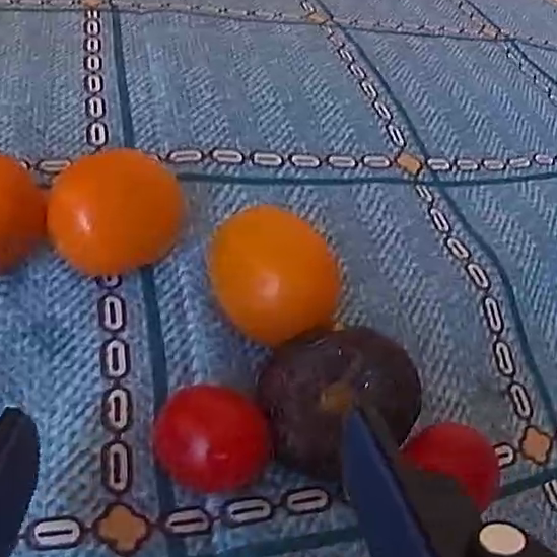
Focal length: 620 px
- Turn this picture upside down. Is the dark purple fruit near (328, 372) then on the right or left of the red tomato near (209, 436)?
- left
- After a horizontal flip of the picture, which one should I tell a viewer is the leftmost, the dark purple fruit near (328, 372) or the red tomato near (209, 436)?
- the dark purple fruit
